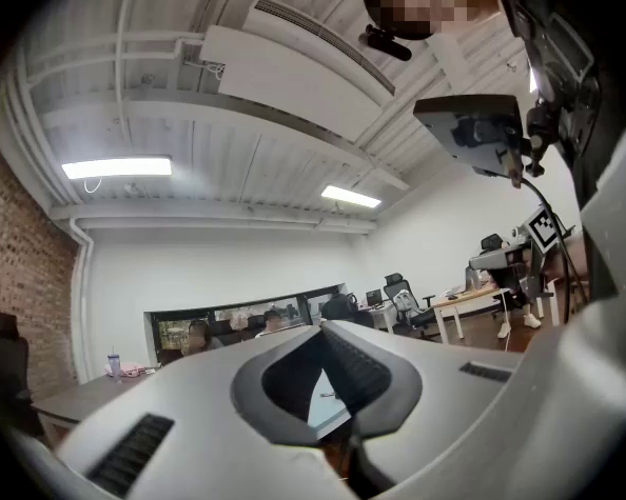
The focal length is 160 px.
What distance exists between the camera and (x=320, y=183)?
99.73 inches

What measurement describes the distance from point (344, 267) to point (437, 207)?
87.79 inches

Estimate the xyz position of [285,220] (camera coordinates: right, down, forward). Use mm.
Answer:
(-409, -434, 2284)

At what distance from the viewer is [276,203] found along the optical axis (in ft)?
9.063

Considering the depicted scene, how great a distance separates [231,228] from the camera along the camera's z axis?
247.3 cm

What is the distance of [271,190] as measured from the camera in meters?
2.378

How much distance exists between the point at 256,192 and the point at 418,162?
2.975m

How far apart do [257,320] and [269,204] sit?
1.916 m

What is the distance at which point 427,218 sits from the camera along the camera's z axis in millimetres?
2601

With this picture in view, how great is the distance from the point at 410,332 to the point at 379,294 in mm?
825

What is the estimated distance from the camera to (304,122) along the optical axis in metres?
1.415

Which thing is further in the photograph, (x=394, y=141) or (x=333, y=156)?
(x=394, y=141)

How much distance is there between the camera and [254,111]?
3.510 ft

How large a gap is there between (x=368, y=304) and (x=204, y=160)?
3283mm

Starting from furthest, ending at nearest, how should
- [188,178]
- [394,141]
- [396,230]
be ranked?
[396,230] > [394,141] > [188,178]

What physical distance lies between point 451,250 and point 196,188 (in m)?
4.169

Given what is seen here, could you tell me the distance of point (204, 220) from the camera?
182.4 centimetres

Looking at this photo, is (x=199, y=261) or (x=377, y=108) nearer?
(x=377, y=108)

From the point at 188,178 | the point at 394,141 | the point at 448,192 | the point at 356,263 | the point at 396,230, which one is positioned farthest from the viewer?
the point at 356,263

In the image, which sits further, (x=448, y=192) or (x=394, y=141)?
(x=448, y=192)

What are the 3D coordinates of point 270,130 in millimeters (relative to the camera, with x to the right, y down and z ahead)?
(-378, -1078, 1192)

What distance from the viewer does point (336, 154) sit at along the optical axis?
5.454 feet

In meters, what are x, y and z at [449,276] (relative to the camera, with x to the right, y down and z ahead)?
(2.417, 0.477, 2.316)
